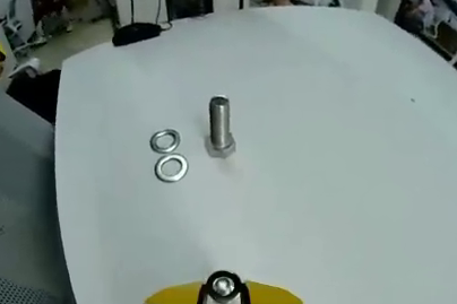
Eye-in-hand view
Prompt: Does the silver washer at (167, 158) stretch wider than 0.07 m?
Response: No.

